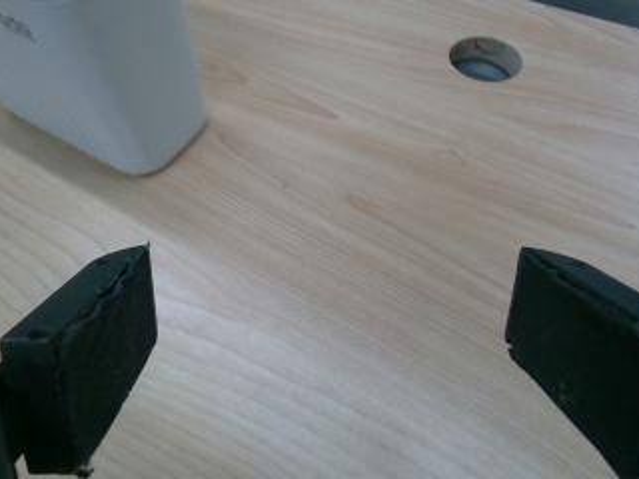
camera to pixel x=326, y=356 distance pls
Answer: approx. 20.2 cm
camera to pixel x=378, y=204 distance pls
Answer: approx. 24.6 cm
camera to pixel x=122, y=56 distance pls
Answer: approx. 18.8 cm
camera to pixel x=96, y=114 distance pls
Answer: approx. 20.6 cm
